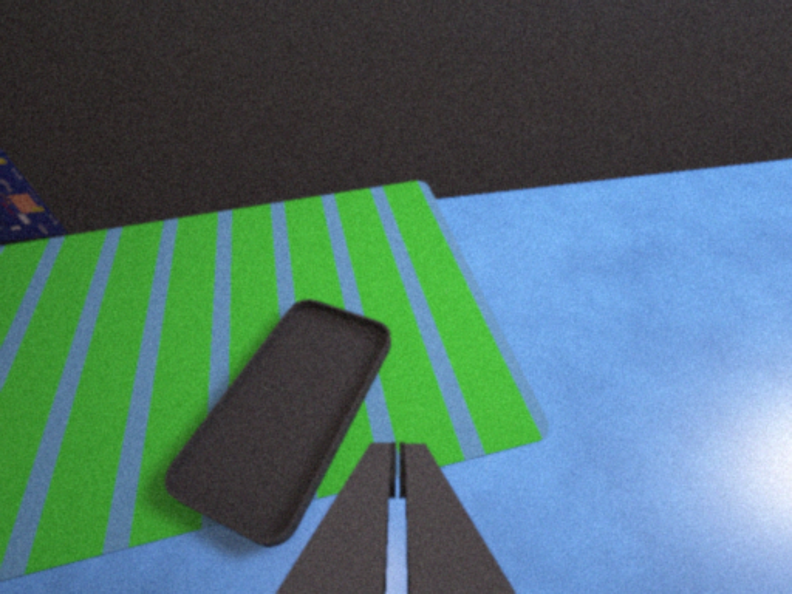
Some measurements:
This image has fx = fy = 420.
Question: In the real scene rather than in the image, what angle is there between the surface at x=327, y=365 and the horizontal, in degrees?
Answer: 0

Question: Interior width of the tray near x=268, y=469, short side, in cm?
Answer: 8.3

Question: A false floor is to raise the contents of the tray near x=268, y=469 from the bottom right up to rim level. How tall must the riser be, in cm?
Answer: 0.9

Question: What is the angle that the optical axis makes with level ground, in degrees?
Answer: 49

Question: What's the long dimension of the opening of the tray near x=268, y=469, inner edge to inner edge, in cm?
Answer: 16.0

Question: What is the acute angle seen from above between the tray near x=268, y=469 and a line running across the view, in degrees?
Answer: 67

